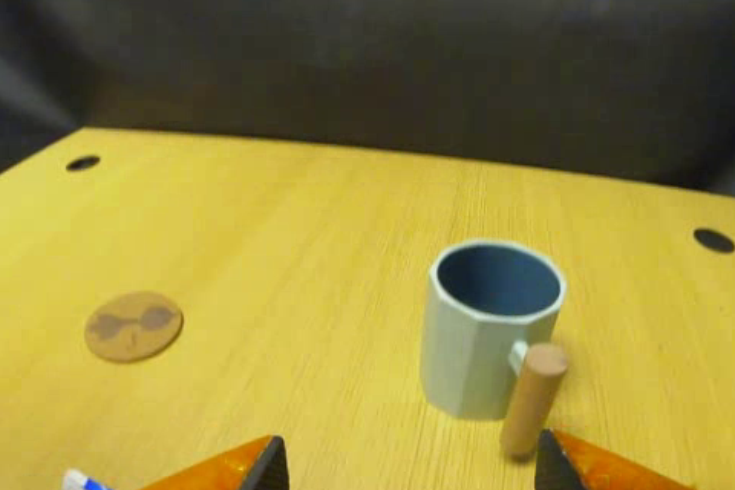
the worktop depth (from camera) (mm): 414
the cup real width (mm): 70
depth to the cup (mm): 244
dist the worktop seen at (x=291, y=280) to the cup seen at (x=487, y=326) (mm): 223
